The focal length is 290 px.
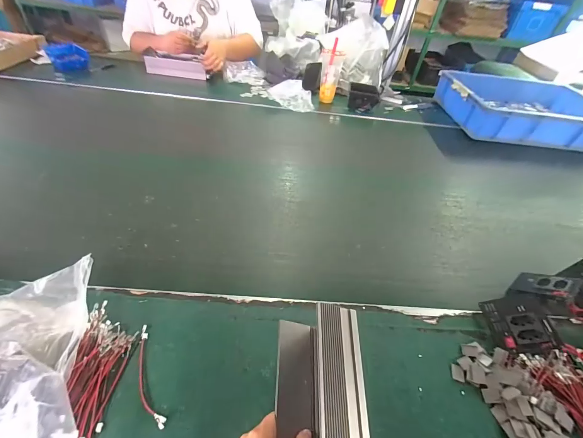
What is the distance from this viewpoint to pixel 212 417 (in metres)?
0.383

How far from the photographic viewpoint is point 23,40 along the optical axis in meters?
1.159

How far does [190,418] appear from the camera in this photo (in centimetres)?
38.2

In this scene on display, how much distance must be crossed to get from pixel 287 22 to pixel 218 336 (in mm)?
1561

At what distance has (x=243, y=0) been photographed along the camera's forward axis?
3.957 ft

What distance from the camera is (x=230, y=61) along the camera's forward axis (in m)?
1.199

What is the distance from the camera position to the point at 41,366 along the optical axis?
0.362 metres

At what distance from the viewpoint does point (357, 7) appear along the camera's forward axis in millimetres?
1392

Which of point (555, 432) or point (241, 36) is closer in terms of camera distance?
point (555, 432)

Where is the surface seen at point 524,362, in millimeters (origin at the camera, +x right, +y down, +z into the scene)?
(388, 238, 481)

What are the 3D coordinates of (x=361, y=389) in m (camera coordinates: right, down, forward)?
(0.081, 0.198, 0.337)

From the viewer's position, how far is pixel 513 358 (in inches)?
19.10

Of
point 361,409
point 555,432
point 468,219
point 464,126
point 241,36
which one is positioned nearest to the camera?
point 361,409

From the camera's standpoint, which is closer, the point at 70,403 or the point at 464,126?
the point at 70,403

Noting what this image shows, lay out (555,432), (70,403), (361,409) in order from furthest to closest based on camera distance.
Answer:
(555,432)
(70,403)
(361,409)

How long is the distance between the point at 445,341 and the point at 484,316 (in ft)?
0.336

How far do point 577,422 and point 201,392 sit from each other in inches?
21.80

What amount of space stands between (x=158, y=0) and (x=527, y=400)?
1.634 meters

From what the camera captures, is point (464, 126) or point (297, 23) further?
point (297, 23)

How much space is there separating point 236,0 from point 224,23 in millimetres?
99

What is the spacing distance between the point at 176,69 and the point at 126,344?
108.3 centimetres

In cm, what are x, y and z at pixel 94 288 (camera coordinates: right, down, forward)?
(-33.9, 11.9, 49.7)

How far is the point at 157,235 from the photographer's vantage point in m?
0.603
